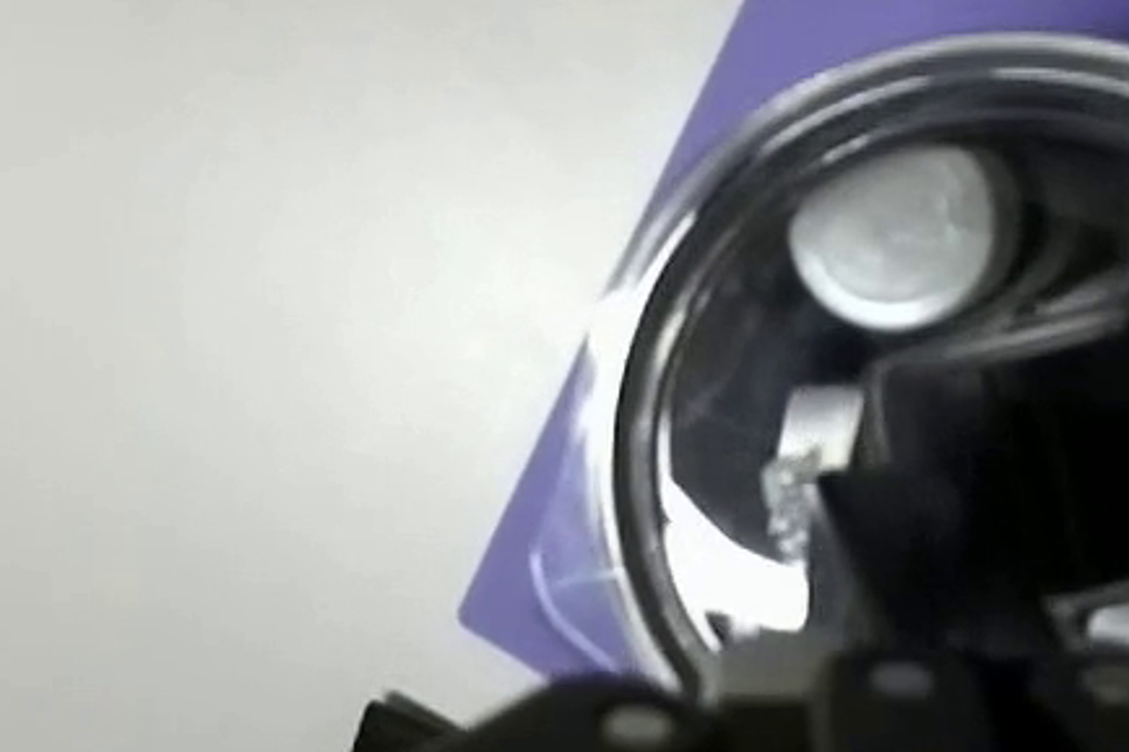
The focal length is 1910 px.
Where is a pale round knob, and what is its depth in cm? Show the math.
Location: (901, 240)
Edge pixels: (808, 292), (1008, 185)
Size in pixels = √((1008 − 808)² + (292 − 185)²) = 227 px
Actual size ≈ 2.2 cm
Depth = focal length × actual size / size in pixels = 1910 × 2.2 / 227 = 18.5 cm
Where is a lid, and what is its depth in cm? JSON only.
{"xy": [1096, 126], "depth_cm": 17.6}
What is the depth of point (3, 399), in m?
0.36
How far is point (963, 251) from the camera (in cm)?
18.4
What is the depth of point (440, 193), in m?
0.31
